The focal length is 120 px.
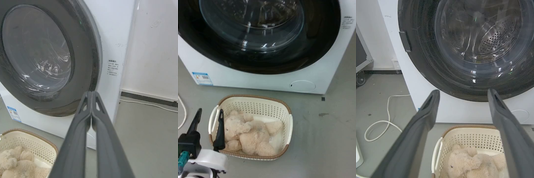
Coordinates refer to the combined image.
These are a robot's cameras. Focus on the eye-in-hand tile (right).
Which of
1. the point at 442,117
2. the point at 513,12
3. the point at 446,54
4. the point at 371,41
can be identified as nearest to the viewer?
the point at 513,12

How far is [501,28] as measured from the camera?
0.364 meters

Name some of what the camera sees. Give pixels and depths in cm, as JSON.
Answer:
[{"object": "basket", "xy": [470, 138], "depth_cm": 51.0}]

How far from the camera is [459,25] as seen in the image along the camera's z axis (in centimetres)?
38.4

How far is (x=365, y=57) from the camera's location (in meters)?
1.102

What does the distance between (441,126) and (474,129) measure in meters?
0.245

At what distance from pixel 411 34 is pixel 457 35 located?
0.471 ft

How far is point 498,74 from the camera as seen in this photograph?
0.418m

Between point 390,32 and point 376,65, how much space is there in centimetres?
93.1

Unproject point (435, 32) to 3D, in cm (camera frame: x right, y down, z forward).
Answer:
(-2.9, -18.1, 39.4)

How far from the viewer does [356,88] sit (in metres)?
1.133

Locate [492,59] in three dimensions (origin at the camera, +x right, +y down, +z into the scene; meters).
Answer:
(0.175, -0.112, 0.431)

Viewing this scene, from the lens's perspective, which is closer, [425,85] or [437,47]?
[437,47]

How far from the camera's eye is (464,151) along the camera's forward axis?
0.461 metres

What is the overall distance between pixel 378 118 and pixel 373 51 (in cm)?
62.3

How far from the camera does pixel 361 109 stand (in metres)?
0.909

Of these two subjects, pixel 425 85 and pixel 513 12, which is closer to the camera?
pixel 513 12

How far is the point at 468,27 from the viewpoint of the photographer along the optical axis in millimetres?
383
